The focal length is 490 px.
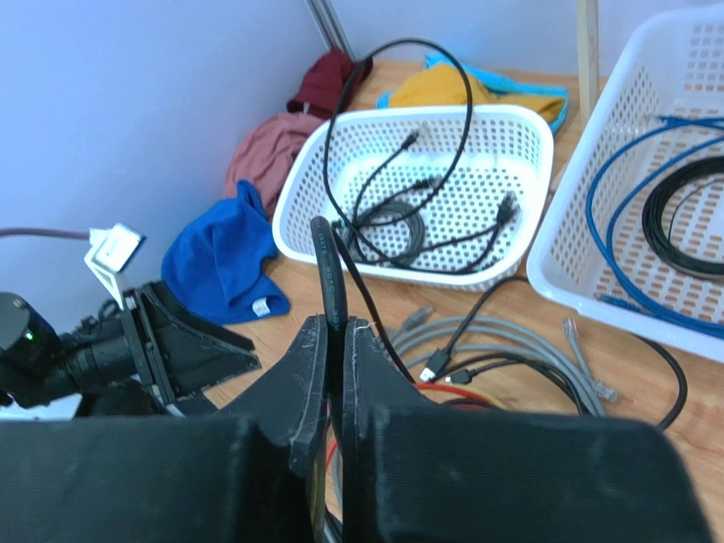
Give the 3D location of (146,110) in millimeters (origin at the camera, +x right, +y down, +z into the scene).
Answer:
(-357, -267, 781)

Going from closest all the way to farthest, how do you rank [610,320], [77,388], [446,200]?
[77,388] → [610,320] → [446,200]

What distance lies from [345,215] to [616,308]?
14.65 inches

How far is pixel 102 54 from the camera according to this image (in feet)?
2.309

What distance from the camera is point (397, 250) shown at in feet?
2.220

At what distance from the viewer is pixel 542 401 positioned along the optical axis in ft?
1.672

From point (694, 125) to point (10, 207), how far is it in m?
0.904

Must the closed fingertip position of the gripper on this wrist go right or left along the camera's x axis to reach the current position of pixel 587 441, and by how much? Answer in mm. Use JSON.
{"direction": "right", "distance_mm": 25}

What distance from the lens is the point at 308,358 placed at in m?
0.103

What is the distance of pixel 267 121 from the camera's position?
0.903 metres

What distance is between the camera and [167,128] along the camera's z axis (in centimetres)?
81.4

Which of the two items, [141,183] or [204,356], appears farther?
[141,183]

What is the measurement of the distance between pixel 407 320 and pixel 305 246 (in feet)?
0.656

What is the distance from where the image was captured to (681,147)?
22.38 inches

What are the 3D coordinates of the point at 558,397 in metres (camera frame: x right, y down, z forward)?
(0.199, 0.129, 0.506)

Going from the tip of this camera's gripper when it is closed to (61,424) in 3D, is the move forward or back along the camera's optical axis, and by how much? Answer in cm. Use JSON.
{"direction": "back", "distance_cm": 11.6}

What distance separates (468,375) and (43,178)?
2.197 ft

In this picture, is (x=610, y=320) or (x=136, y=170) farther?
(x=136, y=170)

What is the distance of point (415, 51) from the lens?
0.911 m

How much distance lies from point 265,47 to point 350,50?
0.197m

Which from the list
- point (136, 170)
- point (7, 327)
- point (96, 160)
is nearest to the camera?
point (7, 327)

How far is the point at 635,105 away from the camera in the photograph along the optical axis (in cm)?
55.2

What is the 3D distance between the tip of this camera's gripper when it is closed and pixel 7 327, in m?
0.316

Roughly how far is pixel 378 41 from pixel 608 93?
0.545 metres

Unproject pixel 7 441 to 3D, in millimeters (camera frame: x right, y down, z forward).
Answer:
(-25, 12, 32)

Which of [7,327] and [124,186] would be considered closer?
[7,327]

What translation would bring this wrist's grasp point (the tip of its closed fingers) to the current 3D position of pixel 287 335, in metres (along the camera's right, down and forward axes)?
(-0.096, 0.073, 0.532)
